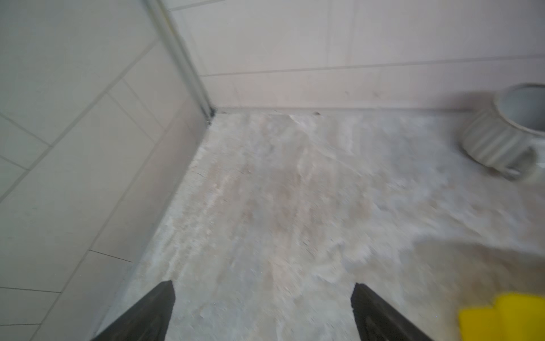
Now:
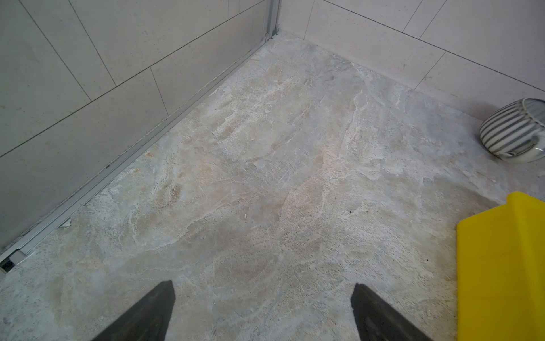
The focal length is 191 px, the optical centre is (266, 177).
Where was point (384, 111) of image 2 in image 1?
[334, 167]
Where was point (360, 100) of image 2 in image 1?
[305, 165]
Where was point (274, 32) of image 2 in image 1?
[212, 114]
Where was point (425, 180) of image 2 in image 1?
[401, 253]
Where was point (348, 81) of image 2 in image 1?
[289, 144]
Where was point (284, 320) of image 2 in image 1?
out of view
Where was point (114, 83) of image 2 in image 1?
[55, 294]
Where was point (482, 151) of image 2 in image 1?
[473, 166]
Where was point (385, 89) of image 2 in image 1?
[332, 133]
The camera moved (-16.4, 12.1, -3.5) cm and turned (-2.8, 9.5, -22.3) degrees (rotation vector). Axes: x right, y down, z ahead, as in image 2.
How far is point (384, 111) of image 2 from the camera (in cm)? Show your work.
Same point in image 1: (334, 167)
Lens distortion: small
With the camera's turn undone = (334, 167) rotated by (2.8, -9.5, 22.3) degrees = (301, 178)
Parallax in x = 301 − 384 = -83 px
Pixels from centre = 301 − 266 = 35 px
Depth = (focal length × move right − pixels from centre × move ahead) / parallax = (191 × (-16.4) − 35 × (-3.5)) / (-83) = (-3132.4 − (-122.5)) / (-83) = -3009.9 / (-83) = 36.3 cm
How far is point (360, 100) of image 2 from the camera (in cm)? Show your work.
Same point in image 1: (305, 165)
Lens distortion: small, but non-square pixels can throw off triangulation
Depth ≈ 36.9 cm
